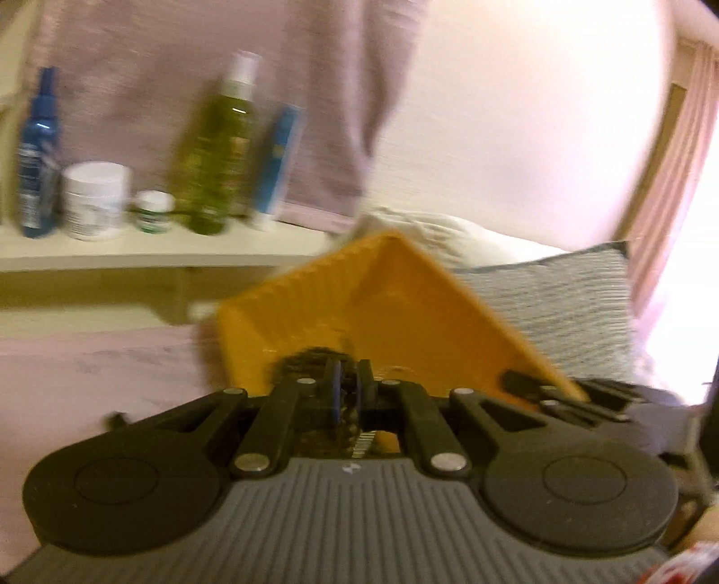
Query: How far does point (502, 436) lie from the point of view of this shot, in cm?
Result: Approximately 6.5 cm.
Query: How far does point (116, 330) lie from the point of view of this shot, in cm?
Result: Approximately 27.4 cm.
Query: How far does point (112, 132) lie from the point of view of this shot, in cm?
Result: Approximately 23.0 cm.
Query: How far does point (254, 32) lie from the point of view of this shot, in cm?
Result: Approximately 24.6 cm.
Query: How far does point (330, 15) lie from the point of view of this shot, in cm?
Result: Approximately 26.5 cm.
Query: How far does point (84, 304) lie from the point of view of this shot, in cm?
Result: Approximately 28.9 cm.
